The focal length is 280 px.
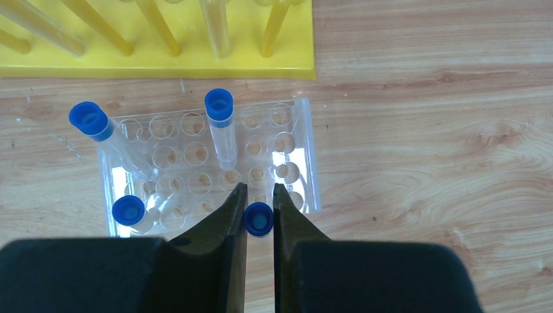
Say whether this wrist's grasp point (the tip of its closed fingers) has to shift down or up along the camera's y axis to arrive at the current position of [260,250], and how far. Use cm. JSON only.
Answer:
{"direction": "down", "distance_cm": 5.3}

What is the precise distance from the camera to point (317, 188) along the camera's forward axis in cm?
21.5

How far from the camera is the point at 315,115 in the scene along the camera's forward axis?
217 mm

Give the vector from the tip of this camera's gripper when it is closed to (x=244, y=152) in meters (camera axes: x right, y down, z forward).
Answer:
(-0.016, -0.021, 0.059)

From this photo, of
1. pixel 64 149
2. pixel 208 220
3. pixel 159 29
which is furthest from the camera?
pixel 64 149

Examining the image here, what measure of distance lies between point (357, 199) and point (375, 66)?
0.350 ft

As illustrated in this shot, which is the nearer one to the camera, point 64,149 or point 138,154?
point 138,154

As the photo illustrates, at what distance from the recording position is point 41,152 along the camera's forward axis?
0.195 m

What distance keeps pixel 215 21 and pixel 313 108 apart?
0.100m

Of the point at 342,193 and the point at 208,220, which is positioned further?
the point at 342,193

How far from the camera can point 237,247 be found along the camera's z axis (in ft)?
0.278

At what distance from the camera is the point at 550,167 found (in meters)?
0.240

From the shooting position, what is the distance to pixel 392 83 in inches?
8.87

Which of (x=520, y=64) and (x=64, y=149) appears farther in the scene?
(x=520, y=64)

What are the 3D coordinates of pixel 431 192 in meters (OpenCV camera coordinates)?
(0.128, 0.030, 0.227)

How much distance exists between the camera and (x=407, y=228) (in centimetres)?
22.4

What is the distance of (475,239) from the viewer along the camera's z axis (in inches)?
9.08

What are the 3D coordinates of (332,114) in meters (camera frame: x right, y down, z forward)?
(0.046, -0.032, 0.219)

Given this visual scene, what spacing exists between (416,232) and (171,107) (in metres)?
0.214

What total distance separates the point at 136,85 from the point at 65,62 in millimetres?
44

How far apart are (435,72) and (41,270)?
0.268 metres

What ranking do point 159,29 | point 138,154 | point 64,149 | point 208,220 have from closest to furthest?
point 208,220, point 159,29, point 138,154, point 64,149

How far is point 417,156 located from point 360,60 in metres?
0.090

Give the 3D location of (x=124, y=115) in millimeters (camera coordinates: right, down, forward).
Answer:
(-108, -29, 202)

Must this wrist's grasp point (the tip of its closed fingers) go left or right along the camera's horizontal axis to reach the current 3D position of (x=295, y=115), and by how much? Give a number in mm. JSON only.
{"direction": "right", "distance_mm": 22}

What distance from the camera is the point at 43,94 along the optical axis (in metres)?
0.196

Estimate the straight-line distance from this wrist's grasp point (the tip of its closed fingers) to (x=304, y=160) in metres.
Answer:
0.073
